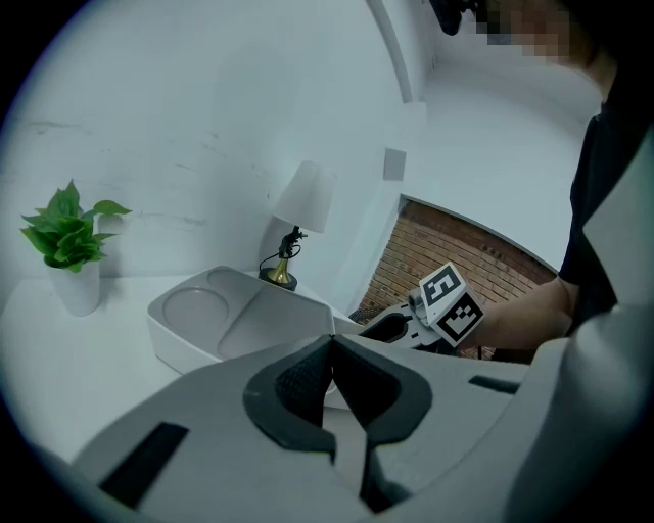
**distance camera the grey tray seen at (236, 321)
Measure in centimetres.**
18.6 cm.

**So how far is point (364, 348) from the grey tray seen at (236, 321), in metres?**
0.182 m.

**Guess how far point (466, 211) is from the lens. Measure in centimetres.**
82.6 cm.

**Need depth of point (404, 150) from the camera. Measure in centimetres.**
84.0 cm.

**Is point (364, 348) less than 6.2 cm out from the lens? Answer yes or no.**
No.

